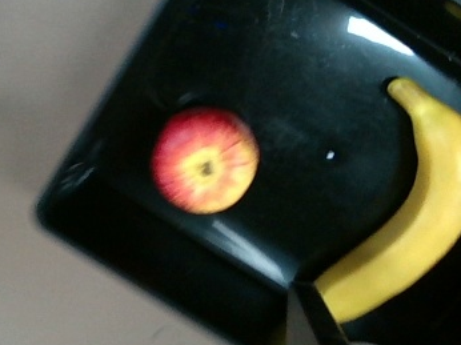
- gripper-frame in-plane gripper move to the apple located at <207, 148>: right by 0.035m / up by 0.026m
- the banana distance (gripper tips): 0.266m
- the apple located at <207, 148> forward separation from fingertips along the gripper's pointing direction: 0.169m
